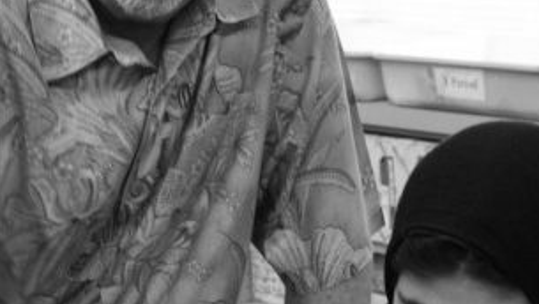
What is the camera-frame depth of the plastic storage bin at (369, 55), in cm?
358.8
